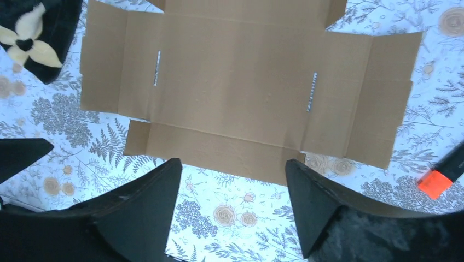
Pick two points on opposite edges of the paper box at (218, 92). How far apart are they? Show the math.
Physical span ≈ 47.5 cm
Endpoints: (82, 92), (409, 92)
Span in pixels = 409 − 82 = 327 px
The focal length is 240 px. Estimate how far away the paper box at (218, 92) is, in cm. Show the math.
Depth = focal length × physical span ÷ span in pixels = 240 × 47.5 ÷ 327 = 34.9 cm
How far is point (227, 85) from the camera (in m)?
0.38
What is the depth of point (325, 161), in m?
0.36
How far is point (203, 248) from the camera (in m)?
0.42
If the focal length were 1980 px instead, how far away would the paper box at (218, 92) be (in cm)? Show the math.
Depth = focal length × physical span ÷ span in pixels = 1980 × 47.5 ÷ 327 = 287.6 cm
